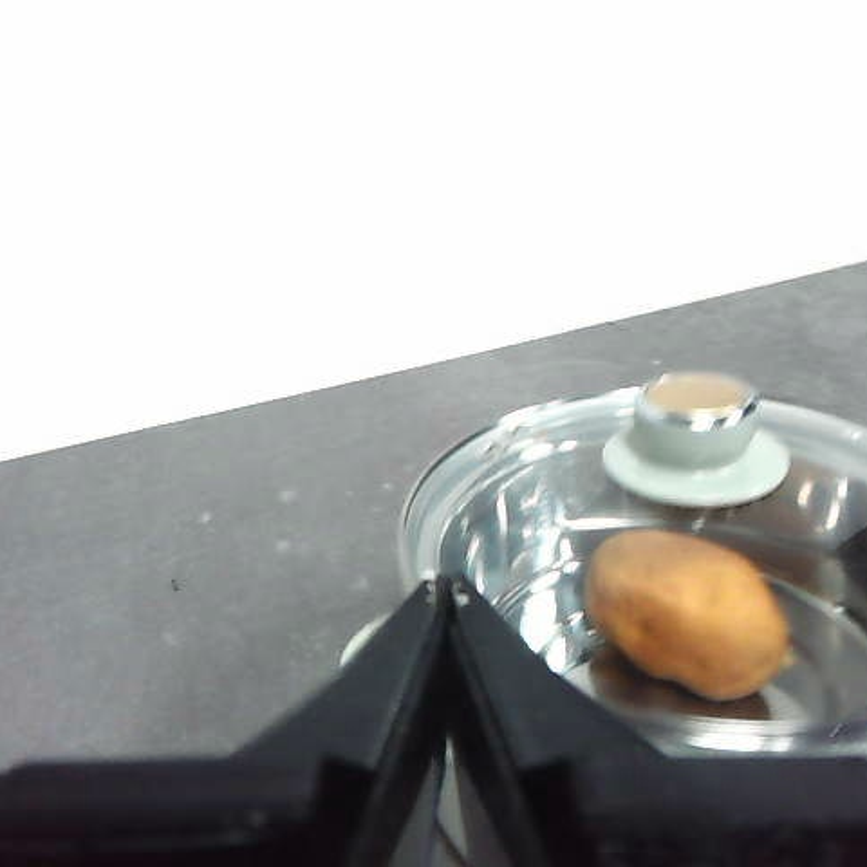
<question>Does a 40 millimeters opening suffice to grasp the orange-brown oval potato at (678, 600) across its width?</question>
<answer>no</answer>
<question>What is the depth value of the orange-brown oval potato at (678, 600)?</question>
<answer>13.8 inches</answer>
